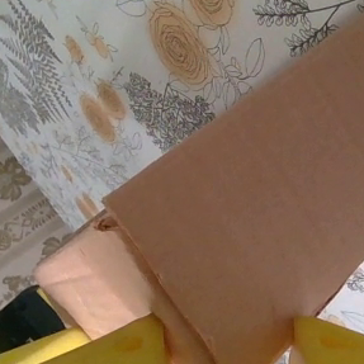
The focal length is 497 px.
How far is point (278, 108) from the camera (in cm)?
10.2
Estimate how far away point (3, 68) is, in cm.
46.3
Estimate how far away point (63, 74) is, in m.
0.353
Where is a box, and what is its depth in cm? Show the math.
Location: (312, 193)
Endpoints: (215, 120), (361, 262)
Span in the image = √((361 − 215)² + (262 − 120)²) = 204 px
Real span ≈ 4.2 cm
Distance = focal length × real span / span in the image = 497 × 4.2 / 204 = 10.2 cm
